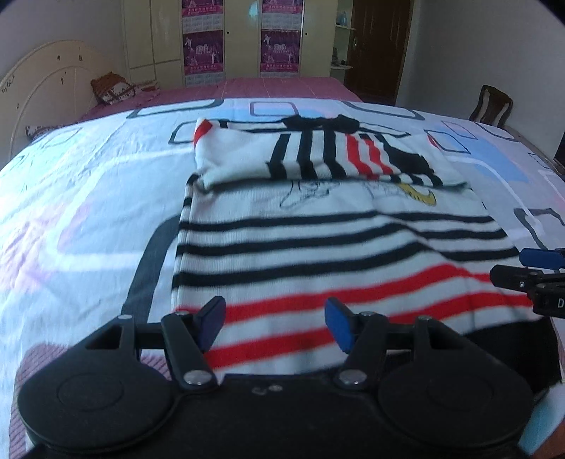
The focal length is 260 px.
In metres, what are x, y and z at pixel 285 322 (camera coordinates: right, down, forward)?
(0.007, 0.061, 0.188)

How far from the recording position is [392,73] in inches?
105.83

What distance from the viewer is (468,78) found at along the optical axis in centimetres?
172.2

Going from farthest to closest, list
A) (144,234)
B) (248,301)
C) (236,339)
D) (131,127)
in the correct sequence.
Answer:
(131,127) > (144,234) > (248,301) > (236,339)

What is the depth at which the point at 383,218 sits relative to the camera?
10.59 inches

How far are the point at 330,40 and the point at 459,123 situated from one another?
83.45 inches

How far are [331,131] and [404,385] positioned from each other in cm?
40.4

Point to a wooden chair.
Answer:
[491,104]

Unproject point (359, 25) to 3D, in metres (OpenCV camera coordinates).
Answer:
(0.980, -2.517, 2.211)

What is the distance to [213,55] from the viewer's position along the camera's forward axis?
1.981 m

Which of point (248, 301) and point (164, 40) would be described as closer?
point (248, 301)

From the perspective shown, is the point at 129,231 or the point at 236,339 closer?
the point at 236,339

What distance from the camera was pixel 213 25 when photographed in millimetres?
1761

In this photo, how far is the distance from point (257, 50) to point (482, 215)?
251.7 centimetres

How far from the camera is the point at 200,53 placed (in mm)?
1946

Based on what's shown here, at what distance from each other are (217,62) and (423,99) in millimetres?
2439

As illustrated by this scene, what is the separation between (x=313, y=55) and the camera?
2130 millimetres

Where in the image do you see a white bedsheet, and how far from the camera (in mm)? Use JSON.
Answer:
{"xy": [88, 198], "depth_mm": 291}

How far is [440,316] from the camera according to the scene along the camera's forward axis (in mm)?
181

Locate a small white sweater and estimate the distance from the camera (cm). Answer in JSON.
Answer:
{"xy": [318, 240], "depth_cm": 24.9}
